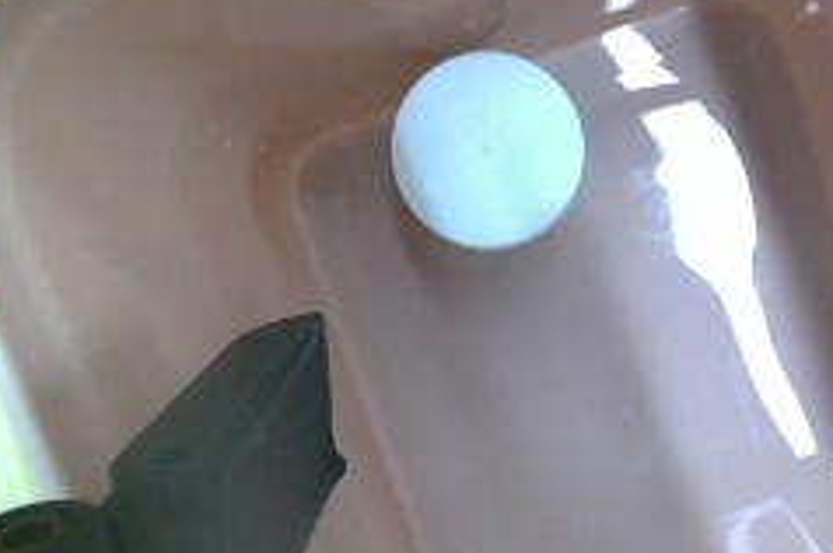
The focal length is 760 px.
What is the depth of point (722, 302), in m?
0.218
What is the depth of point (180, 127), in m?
0.151
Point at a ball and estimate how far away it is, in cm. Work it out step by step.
Location: (488, 148)
Opposite edges: (488, 50), (488, 246)
Size in the image = 246 - 50 = 196 px
True size ≈ 4.0 cm
Depth = focal length · true size / size in the image = 760 · 4.0 / 196 = 15.5 cm
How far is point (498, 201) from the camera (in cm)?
15.5
